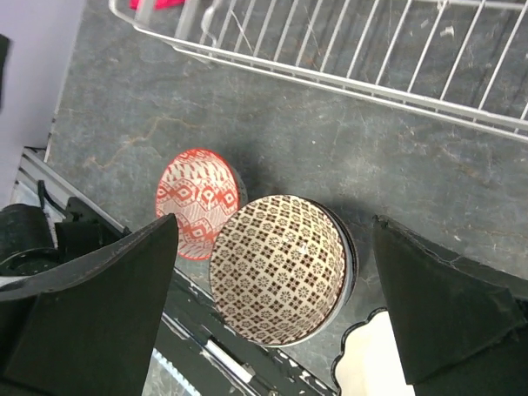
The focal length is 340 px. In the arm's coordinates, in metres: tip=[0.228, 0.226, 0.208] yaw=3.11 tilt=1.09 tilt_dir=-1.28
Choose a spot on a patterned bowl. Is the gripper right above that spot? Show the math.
Patterned bowl: at (283, 278)
Going straight down, the gripper lands at: (383, 226)
Error right in the image ~ -0.079 m
Error up in the image ~ -0.047 m
Image right, in the arm's axes = (cos(yaw), sin(yaw)) = (cos(3.11), sin(3.11)) = (-1.000, 0.032)
Image up, in the arm's axes = (-sin(yaw), cos(yaw)) = (-0.032, -1.000)
Move = error right * image right + error up * image up = -0.079 * (-1.000, 0.032) + (-0.047) * (-0.032, -1.000) = (0.081, 0.044) m
New position = tip + move = (0.228, 0.226) + (0.081, 0.044) = (0.309, 0.270) m
Distance to move = sqrt(0.081**2 + 0.044**2) = 0.092 m
Lined up (within 0.02 m)? 0.092 >= 0.02, so no
